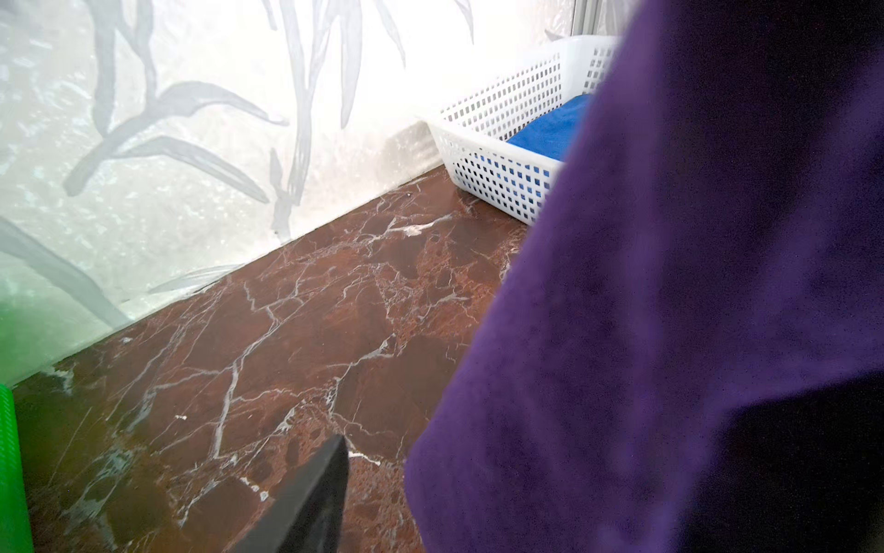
the white basket at pixel column 495, row 169 relative to gripper: Right 6.3cm, up 3.3cm, forward 28.0cm.
